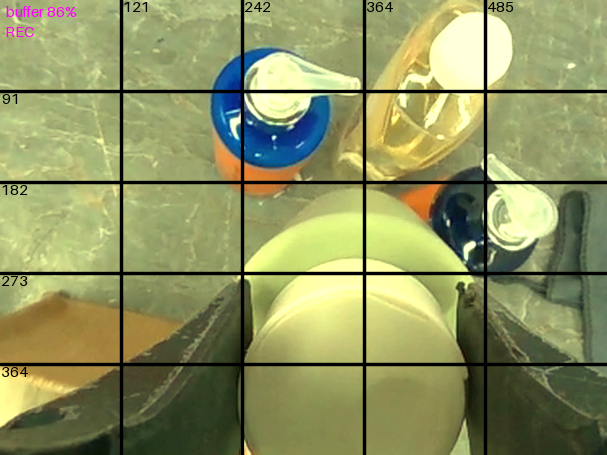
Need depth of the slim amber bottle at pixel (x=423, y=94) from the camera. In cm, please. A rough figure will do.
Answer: 28 centimetres
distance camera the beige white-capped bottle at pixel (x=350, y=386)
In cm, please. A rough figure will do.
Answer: 12 centimetres
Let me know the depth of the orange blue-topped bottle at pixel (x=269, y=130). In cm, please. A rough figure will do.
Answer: 28 centimetres
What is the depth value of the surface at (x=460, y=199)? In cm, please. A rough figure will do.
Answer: 30 centimetres
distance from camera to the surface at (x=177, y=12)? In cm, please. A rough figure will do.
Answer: 42 centimetres
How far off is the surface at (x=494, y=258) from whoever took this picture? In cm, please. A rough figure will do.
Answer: 29 centimetres
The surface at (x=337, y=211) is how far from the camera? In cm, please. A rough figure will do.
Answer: 15 centimetres
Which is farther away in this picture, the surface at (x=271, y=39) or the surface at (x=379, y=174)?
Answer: the surface at (x=271, y=39)
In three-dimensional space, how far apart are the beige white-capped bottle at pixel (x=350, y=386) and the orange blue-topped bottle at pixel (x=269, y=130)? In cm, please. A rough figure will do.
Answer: 17 centimetres
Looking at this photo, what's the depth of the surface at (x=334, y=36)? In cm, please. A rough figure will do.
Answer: 43 centimetres
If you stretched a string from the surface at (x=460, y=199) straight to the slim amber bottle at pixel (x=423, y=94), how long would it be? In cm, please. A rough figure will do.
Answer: 5 centimetres
